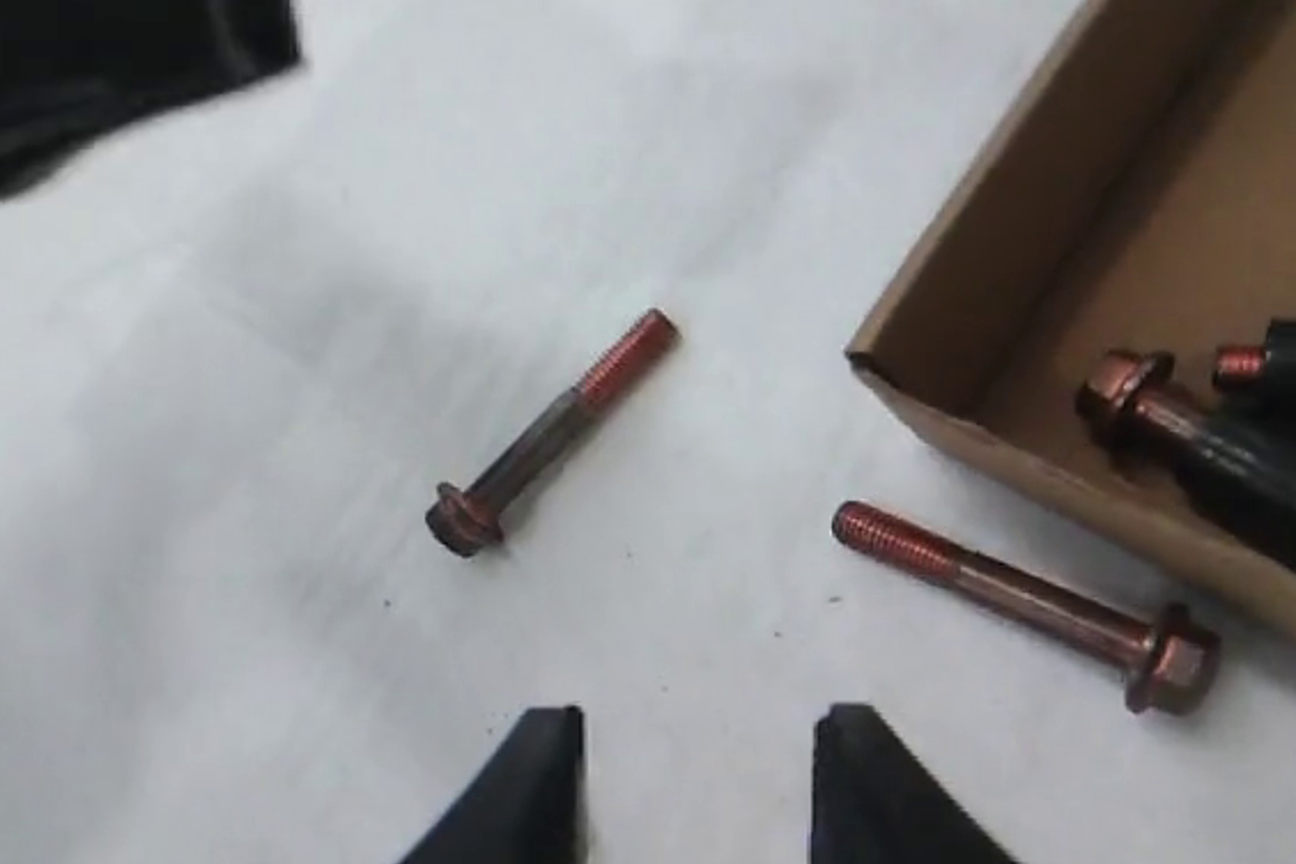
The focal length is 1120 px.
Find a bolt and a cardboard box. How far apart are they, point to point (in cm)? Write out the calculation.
Bolt: pixel (465, 513), depth: about 25.1 cm
Cardboard box: pixel (1196, 178), depth: about 21.2 cm
Difference in the image plane: about 15.9 cm
Depth difference = 25.1 - 21.2 = 3.9 cm
Total distance = sqrt(difference in the image plane^2 + depth difference^2) = sqrt(15.9^2 + 3.9^2) = 16.4 cm
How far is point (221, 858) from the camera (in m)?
0.267
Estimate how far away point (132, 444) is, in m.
0.322
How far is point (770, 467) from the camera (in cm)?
23.2
